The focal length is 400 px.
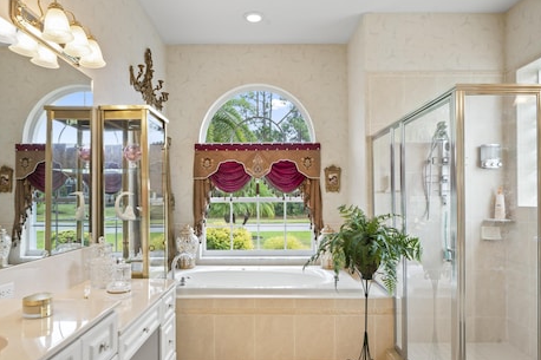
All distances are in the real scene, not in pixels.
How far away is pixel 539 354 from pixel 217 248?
304 centimetres

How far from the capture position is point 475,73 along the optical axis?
11.8 feet

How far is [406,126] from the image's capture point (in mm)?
2802

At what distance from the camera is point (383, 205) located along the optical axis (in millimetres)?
3306

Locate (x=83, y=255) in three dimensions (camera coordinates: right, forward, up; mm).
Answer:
(-1063, 2213, -430)

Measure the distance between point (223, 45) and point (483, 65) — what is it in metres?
2.51

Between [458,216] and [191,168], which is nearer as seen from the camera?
[458,216]

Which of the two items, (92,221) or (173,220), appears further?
(173,220)

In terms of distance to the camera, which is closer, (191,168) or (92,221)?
(92,221)

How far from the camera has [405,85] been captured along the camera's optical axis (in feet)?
11.7

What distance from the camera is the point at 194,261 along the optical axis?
409 cm

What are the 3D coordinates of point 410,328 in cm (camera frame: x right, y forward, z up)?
(98, 277, -105)

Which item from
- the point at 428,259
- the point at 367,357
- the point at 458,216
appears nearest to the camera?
the point at 458,216

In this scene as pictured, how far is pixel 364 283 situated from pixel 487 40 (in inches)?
95.2

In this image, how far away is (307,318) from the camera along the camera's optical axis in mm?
2992

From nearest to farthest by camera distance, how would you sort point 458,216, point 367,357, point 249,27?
point 458,216 → point 367,357 → point 249,27

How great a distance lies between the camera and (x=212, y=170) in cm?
413

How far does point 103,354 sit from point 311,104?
3.35m

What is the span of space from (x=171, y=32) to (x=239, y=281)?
2538 mm

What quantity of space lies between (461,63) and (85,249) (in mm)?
3387

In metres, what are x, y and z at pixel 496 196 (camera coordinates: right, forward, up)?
(1.21, 2.13, -0.09)

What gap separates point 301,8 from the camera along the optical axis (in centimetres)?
344

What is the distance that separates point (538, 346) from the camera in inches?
83.1
